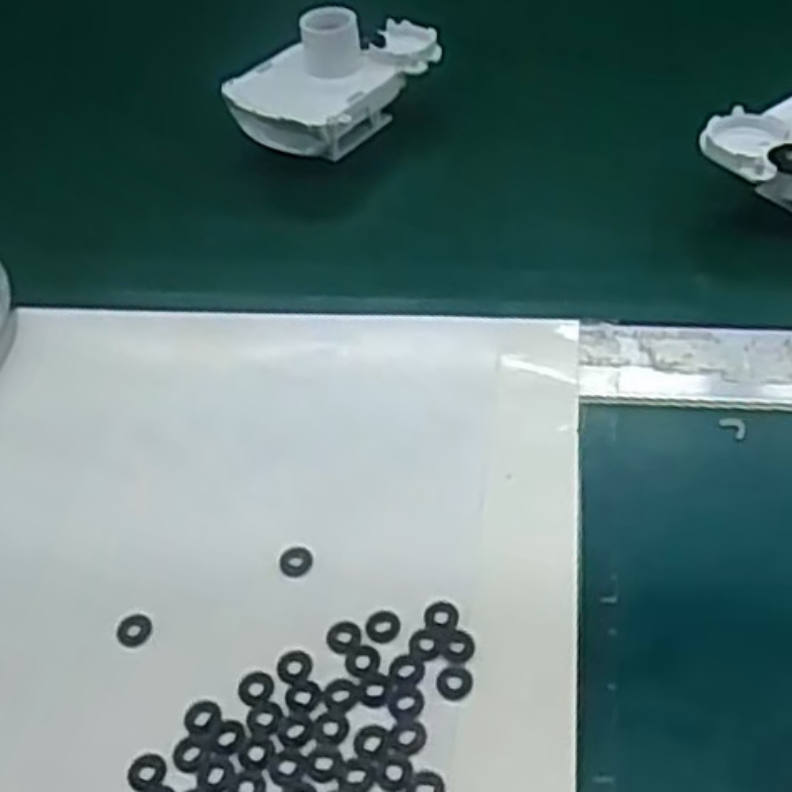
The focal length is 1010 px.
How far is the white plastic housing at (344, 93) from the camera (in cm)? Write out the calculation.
Endpoints: (262, 146), (407, 20)
True size ≈ 9.6 cm
Size in pixels = √((407 - 262)² + (146 - 20)²) = 192 px
Distance = focal length · true size / size in pixels = 1010 · 9.6 / 192 = 50.5 cm
